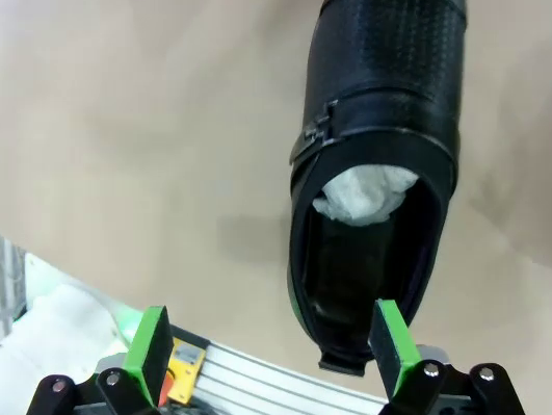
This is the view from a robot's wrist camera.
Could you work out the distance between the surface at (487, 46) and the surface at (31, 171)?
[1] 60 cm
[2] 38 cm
2
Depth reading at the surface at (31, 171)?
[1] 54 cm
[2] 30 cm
2
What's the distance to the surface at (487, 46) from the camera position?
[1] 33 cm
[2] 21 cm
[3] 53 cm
2
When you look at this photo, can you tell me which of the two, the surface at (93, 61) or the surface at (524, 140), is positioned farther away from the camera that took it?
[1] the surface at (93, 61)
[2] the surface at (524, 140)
1
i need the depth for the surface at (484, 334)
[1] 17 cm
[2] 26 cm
2
